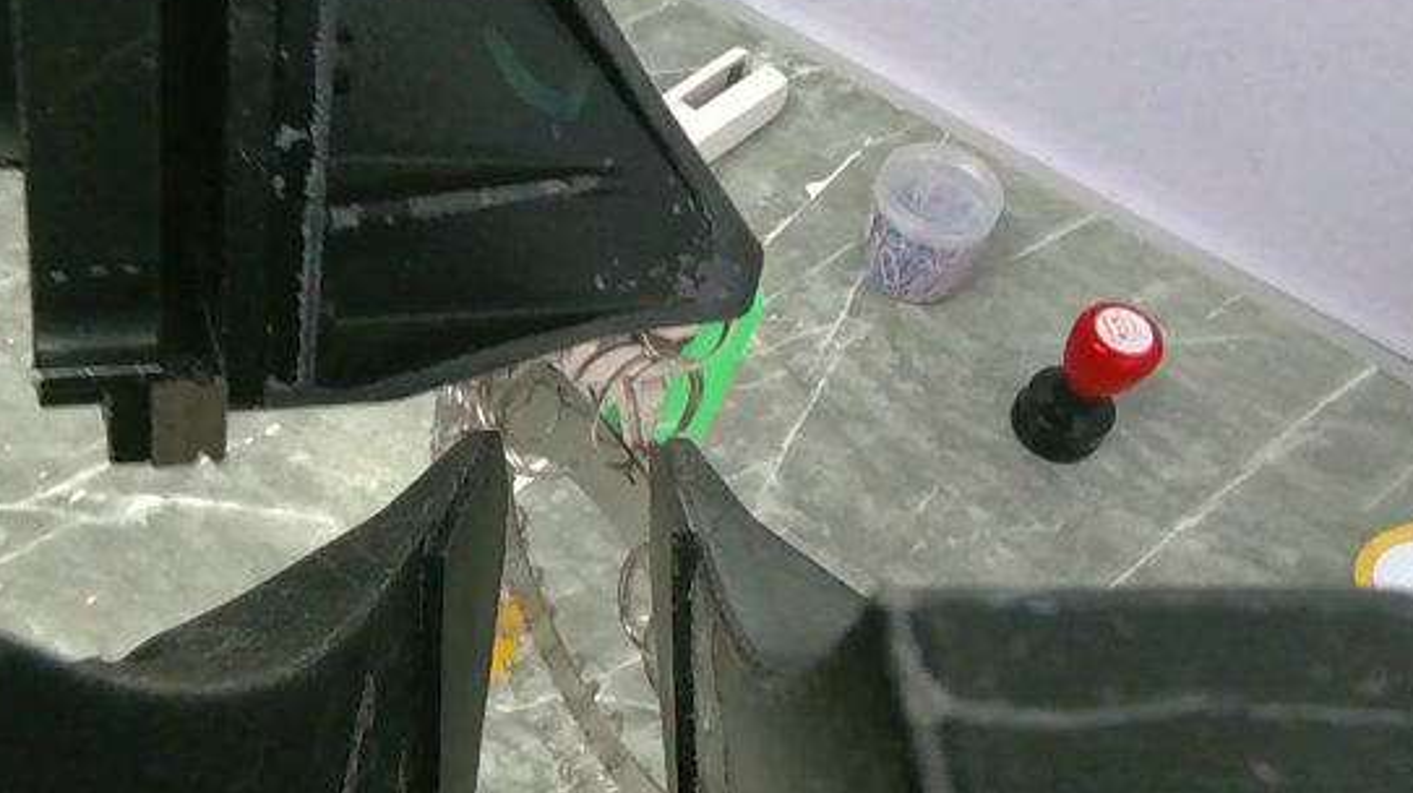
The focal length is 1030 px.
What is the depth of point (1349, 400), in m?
0.491
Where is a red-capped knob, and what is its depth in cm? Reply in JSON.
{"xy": [1114, 348], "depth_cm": 40.9}
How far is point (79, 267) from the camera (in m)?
0.087
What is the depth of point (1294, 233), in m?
0.526
